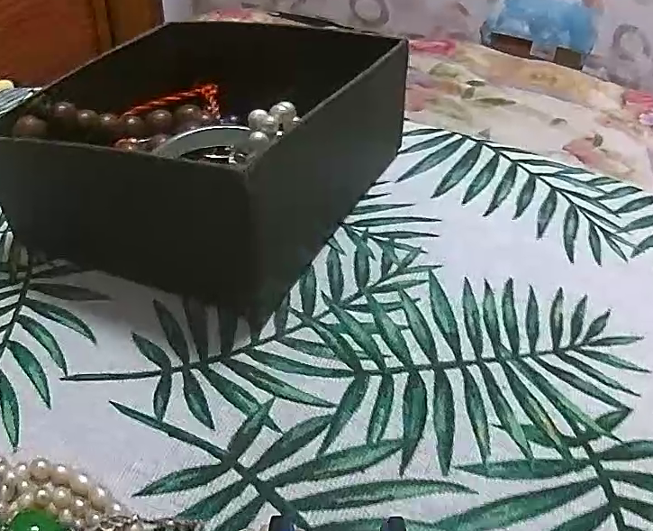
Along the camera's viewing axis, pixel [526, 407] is 148 millimetres out.
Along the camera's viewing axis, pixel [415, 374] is 158 millimetres out.
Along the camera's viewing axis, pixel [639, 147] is 956 millimetres out.
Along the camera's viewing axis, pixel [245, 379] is 158 millimetres out.
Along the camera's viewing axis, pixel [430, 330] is 171 millimetres out.
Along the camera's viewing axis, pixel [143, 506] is 127 millimetres out.
